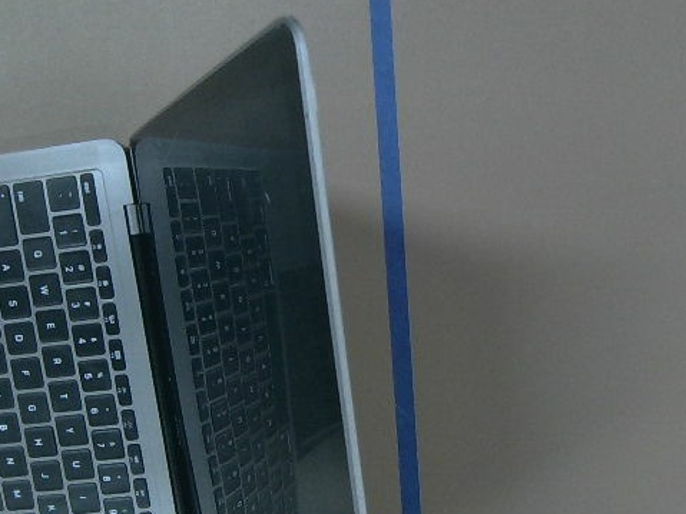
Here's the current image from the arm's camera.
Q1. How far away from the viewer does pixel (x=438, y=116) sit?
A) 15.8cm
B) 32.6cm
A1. B) 32.6cm

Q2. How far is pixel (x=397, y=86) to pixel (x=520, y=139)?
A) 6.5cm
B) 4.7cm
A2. A) 6.5cm

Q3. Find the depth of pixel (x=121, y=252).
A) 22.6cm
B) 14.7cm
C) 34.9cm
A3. C) 34.9cm

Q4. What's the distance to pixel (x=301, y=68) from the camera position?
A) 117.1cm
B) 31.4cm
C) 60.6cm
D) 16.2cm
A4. D) 16.2cm

